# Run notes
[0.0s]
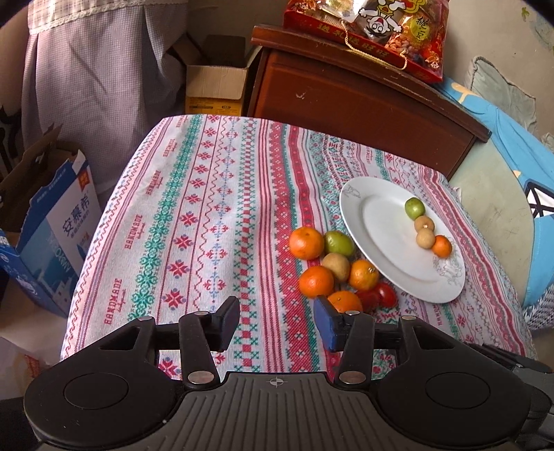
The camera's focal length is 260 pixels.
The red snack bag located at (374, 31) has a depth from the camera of 401 millimeters.
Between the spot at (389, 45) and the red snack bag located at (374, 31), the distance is 49 millimeters.
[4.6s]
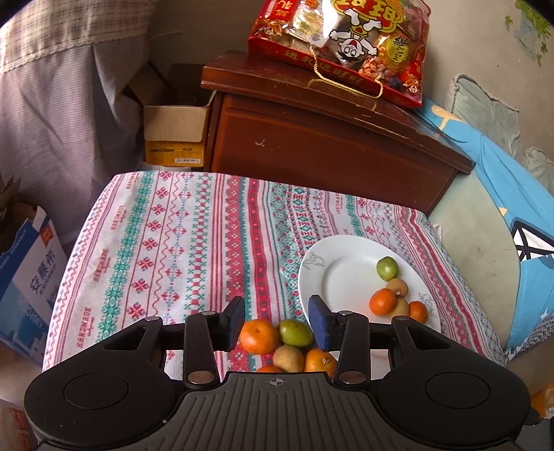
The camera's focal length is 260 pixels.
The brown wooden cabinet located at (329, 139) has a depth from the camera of 353 millimeters.
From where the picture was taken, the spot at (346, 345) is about 77 millimeters away.
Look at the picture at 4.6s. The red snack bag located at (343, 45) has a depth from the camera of 395 millimeters.
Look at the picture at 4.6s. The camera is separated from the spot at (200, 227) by 304 millimeters.
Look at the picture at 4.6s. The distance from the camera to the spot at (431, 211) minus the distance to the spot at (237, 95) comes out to 187 millimeters.
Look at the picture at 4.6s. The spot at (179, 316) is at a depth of 216 millimeters.
